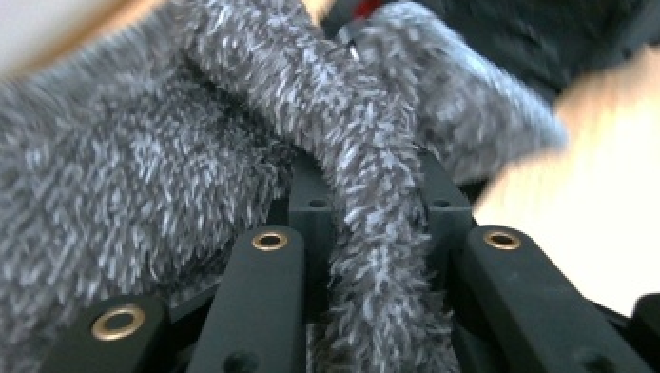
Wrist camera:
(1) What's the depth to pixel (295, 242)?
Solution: 7.7 cm
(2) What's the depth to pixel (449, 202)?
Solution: 8.7 cm
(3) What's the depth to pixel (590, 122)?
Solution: 15.5 cm
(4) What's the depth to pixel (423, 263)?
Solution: 8.4 cm
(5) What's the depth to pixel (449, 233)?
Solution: 8.6 cm
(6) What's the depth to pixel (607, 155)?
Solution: 14.8 cm
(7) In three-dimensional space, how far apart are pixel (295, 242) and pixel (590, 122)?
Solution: 13.6 cm
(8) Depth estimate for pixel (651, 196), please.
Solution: 14.2 cm
